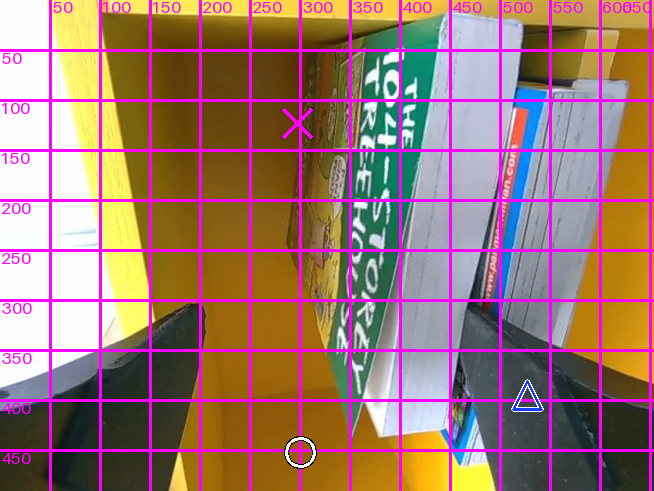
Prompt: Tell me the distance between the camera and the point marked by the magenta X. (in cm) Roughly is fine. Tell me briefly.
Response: Roughly 33 centimeters from the viewpoint.

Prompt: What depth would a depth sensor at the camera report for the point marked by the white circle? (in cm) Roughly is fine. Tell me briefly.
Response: Roughly 37 centimeters from the viewpoint.

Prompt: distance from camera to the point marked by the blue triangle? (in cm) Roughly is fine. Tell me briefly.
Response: Approximately 10 centimeters.

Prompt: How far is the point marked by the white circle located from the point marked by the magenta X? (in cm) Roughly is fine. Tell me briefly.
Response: Around 27 centimeters.

